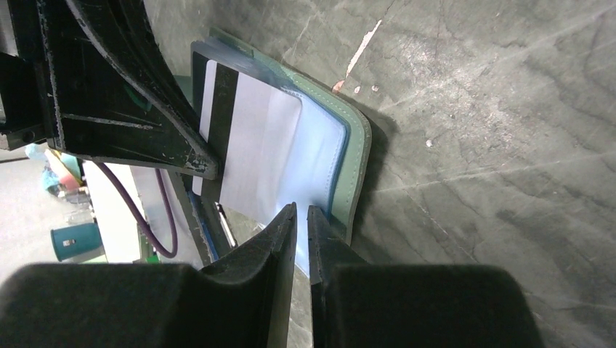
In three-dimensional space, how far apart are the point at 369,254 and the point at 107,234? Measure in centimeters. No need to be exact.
272

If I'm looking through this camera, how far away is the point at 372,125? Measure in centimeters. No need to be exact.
12

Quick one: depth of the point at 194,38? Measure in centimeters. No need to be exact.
25

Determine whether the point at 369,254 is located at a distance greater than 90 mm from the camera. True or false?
True.

